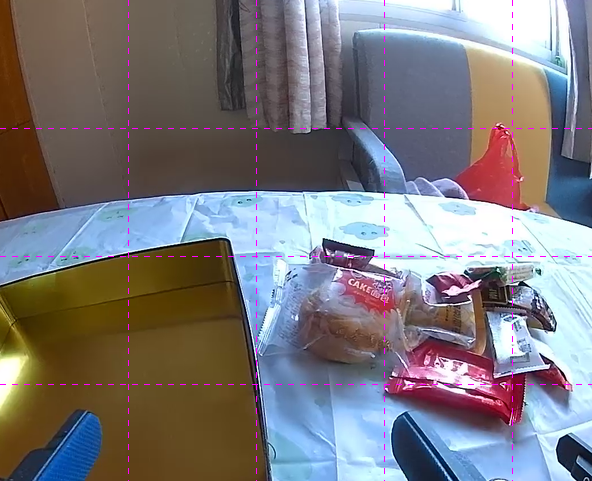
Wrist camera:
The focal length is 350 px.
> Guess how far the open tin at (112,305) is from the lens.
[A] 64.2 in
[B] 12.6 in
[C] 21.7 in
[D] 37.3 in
B
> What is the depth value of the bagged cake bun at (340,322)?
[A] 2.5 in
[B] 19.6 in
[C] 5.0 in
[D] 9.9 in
D
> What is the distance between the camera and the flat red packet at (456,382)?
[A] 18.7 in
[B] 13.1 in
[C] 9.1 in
C
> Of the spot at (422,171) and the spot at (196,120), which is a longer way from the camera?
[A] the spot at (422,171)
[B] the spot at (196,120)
B
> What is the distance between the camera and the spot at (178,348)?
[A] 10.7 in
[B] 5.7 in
A
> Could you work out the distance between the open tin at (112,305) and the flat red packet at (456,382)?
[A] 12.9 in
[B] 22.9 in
A
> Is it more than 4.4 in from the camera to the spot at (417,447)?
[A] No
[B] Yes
A
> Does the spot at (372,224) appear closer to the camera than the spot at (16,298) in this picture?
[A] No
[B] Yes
A
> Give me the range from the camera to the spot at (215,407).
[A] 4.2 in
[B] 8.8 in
B
